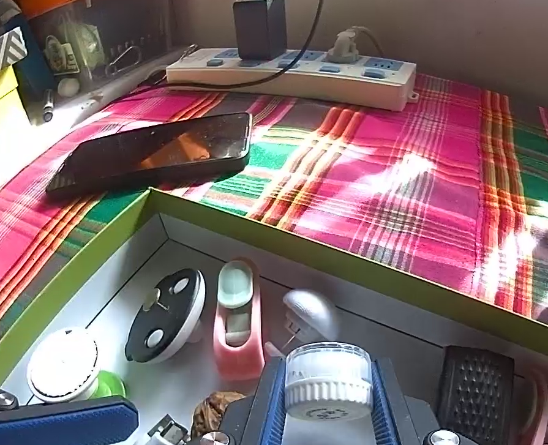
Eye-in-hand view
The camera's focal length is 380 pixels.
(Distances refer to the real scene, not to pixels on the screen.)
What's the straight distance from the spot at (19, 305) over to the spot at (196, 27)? 49.9 centimetres
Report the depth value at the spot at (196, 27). 53.6 centimetres
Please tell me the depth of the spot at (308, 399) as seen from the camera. 9.5 centimetres
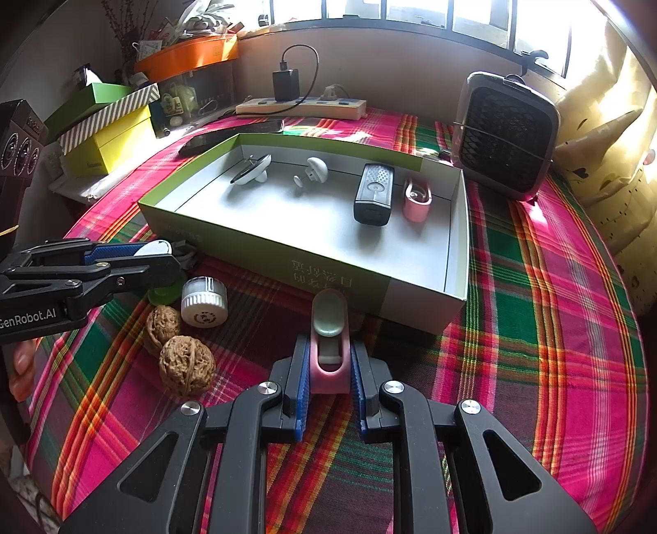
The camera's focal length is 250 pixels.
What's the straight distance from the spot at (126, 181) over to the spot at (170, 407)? 36.3 centimetres
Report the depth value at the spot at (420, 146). 30.3 centimetres
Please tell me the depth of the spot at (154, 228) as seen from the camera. 17.8 centimetres
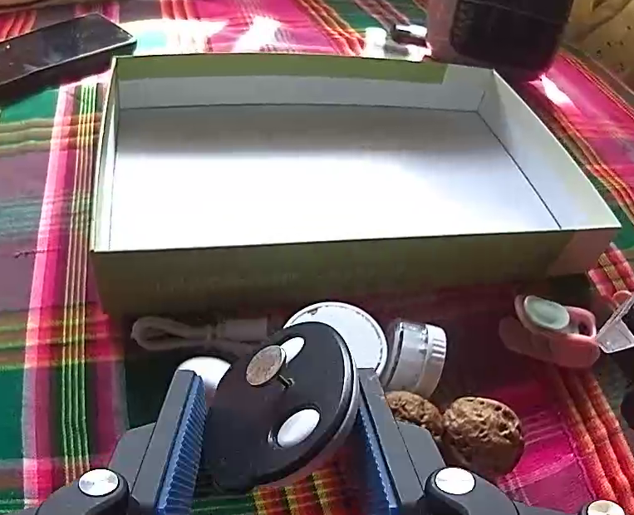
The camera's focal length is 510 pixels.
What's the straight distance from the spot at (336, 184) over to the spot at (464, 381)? 11.7 centimetres
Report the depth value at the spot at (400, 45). 40.0 centimetres
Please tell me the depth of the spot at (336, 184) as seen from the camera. 25.8 centimetres
